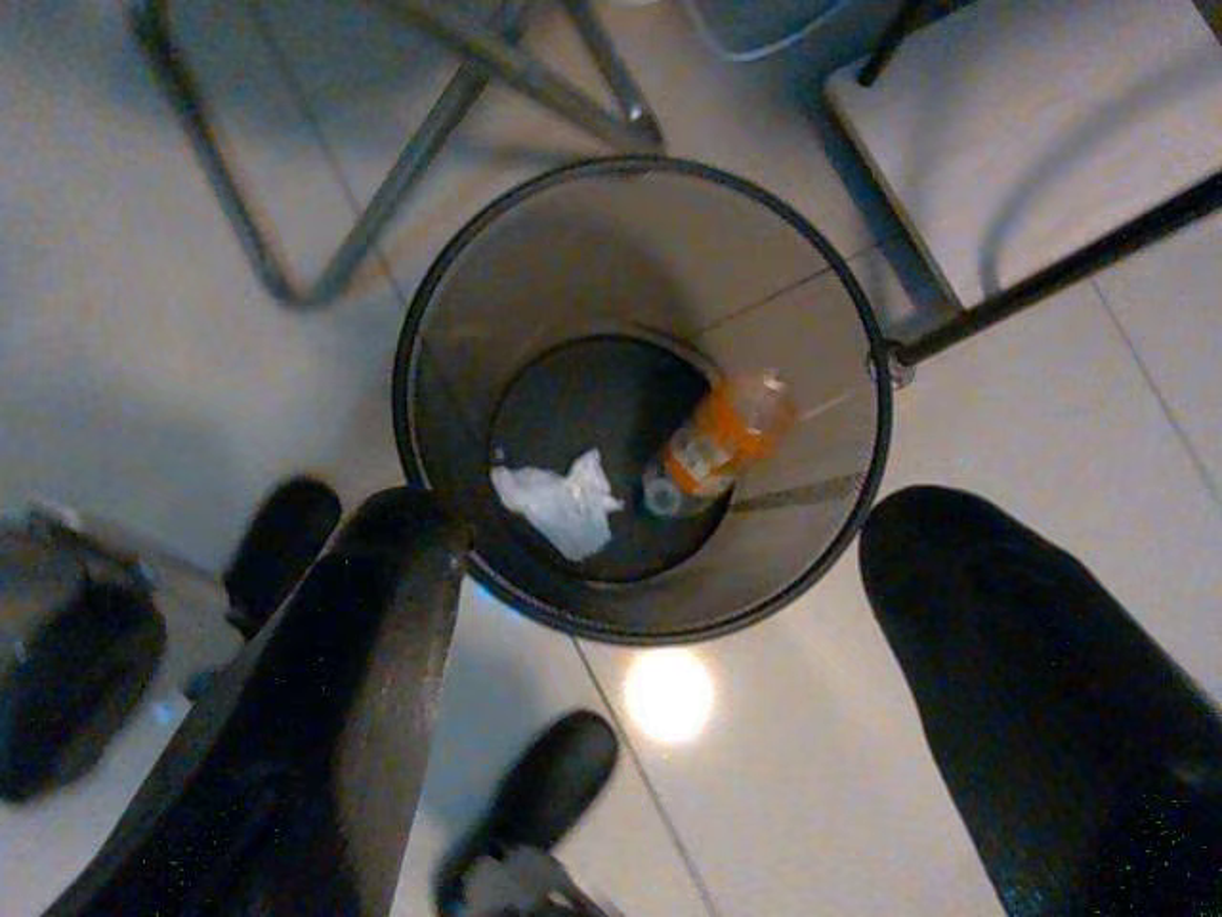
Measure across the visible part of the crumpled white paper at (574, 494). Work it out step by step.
True span ≈ 7.1 cm
Edges: (526, 519), (608, 478)
Span in pixels = √((608 - 526)² + (519 - 478)²) = 92 px
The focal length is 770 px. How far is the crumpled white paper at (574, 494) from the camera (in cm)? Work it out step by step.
Distance = focal length × true span / span in pixels = 770 × 7.1 / 92 = 59.4 cm
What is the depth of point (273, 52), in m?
0.634
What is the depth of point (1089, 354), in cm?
67.1
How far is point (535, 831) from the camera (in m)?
0.562
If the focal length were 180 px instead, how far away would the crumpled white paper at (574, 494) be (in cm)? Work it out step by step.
Distance = focal length × true span / span in pixels = 180 × 7.1 / 92 = 13.9 cm
